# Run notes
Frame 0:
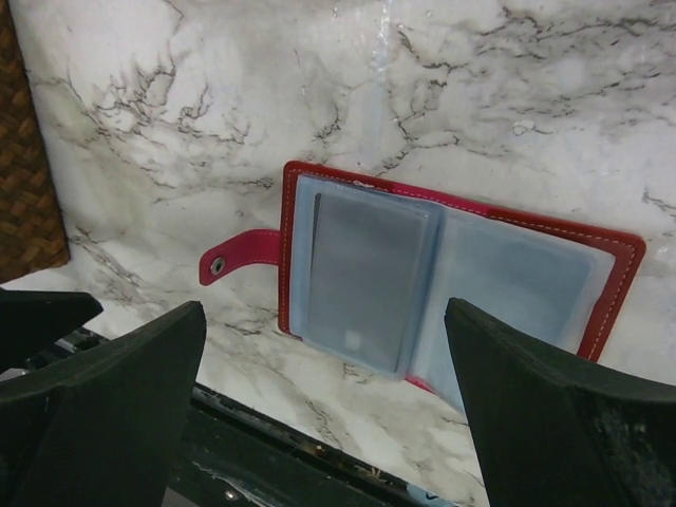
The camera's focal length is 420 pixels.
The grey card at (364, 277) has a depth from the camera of 20.1 cm.
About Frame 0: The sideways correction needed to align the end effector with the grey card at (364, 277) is 1.8 cm to the right.
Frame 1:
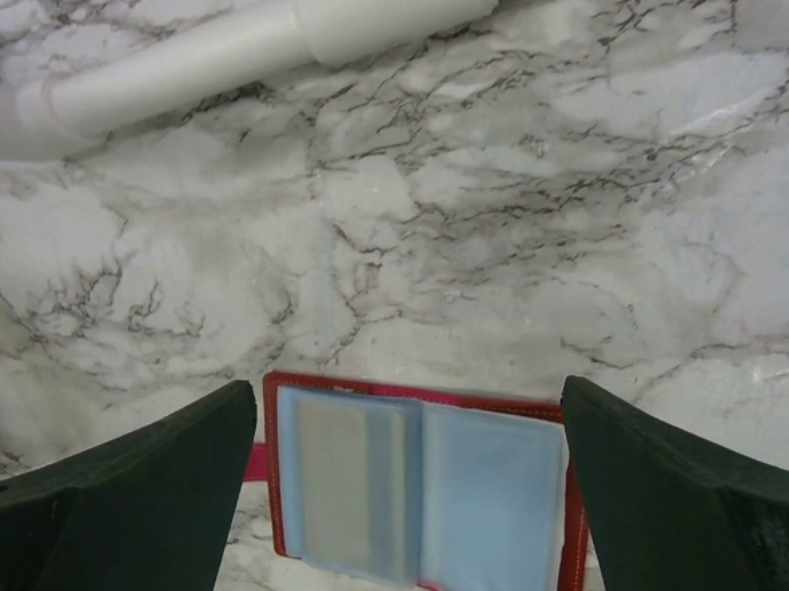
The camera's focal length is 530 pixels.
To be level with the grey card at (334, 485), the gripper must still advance 2.2 cm.
